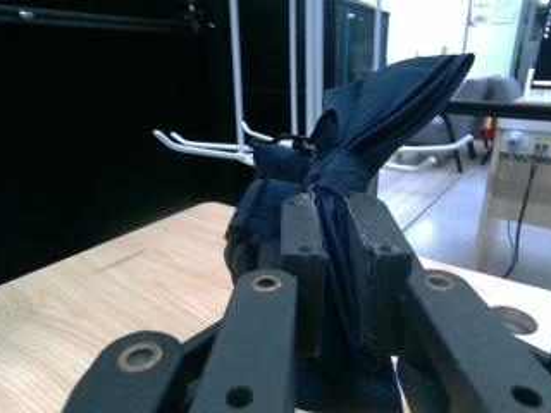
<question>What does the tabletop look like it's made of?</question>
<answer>It looks like light-coloured wood or a wood-effect laminate.</answer>
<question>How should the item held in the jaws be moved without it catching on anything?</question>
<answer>Lift it slowly, clear of the prongs.</answer>
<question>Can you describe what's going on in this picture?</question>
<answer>A dark gripper is closed around a bunched-up piece of navy fabric above a light wooden table. Behind it stands a white metal rack with prongs sticking out. Farther back there is a bright room with a grey chair and a desk.</answer>
<question>Find the depth of the cloth @ <350, 172>. Reply in plain English.</question>
<answer>The z-distance from the camera to the cloth @ <350, 172> is 13 cm.</answer>
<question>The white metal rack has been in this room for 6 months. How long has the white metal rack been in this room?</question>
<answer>It has been in this room for 6 months.</answer>
